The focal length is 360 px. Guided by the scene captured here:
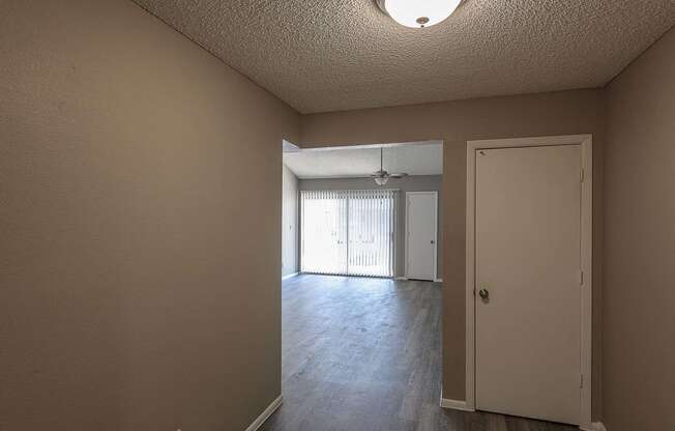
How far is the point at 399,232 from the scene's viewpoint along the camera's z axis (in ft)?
27.1

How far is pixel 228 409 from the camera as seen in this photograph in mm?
2234

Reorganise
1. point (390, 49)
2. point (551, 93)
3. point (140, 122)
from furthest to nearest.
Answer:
point (551, 93) → point (390, 49) → point (140, 122)

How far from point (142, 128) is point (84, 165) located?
334mm

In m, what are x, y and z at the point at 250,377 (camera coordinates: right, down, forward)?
(-0.60, 1.11, 2.47)

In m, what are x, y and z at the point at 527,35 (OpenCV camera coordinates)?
(0.96, -0.90, 1.82)

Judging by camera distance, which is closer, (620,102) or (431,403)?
(620,102)

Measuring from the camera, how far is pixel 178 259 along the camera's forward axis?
183cm

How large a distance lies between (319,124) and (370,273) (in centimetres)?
583

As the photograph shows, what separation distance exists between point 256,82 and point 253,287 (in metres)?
1.41

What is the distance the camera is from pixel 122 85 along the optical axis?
4.97 feet

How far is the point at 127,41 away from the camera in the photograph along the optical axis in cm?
153

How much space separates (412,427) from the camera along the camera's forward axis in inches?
101

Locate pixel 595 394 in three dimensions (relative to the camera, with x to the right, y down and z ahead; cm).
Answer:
(183, 127, 256)

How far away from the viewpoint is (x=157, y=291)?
1712 millimetres

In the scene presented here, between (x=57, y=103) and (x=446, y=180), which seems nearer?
(x=57, y=103)

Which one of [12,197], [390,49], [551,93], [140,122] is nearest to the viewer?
[12,197]

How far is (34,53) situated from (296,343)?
367 cm

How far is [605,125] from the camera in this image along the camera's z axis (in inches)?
99.1

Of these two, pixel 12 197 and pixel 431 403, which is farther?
pixel 431 403

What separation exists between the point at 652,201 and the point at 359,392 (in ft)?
7.94

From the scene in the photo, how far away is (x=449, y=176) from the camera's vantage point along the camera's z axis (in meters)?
2.84

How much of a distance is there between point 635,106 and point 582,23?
0.73 metres
